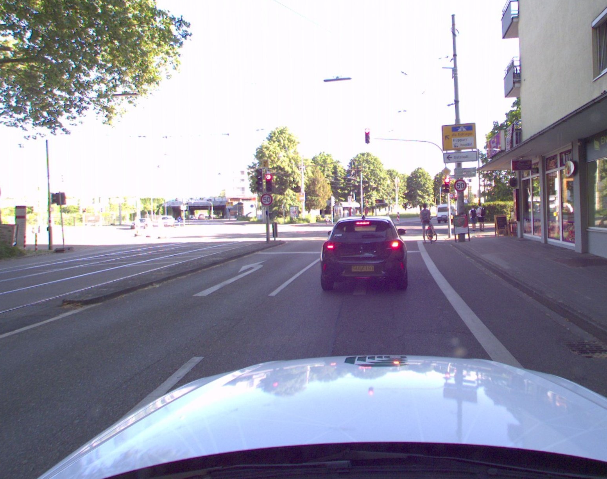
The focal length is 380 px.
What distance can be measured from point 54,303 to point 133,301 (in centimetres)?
133

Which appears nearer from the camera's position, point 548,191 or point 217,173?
point 548,191

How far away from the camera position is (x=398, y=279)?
23.4 ft

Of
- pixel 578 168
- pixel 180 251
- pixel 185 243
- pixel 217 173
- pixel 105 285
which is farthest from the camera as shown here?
pixel 217 173

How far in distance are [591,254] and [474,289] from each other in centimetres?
480

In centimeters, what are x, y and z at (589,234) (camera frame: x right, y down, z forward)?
(785, -9, 915)

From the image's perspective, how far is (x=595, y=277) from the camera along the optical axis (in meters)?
6.28

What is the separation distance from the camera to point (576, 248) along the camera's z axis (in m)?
9.71

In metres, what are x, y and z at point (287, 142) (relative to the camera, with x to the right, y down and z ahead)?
(-2.00, -15.01, 59.66)

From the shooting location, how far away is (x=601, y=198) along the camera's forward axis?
29.9 ft

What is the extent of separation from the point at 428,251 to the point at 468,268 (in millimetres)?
4461

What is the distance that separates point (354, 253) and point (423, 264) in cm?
399

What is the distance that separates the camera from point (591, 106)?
6029 millimetres

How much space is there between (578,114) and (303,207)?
5040 cm

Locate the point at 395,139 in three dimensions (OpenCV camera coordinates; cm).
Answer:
(516, -547, 2000)

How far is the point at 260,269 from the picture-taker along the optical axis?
10638mm

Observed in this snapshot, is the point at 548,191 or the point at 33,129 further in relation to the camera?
the point at 33,129

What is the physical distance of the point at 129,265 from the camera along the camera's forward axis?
13233 millimetres

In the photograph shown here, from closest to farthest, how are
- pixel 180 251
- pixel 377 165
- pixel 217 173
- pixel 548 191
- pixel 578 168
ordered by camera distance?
pixel 578 168
pixel 548 191
pixel 180 251
pixel 217 173
pixel 377 165

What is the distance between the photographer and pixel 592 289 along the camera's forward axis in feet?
18.2

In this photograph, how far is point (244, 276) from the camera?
9476mm

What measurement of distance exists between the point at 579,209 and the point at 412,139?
37.5 ft
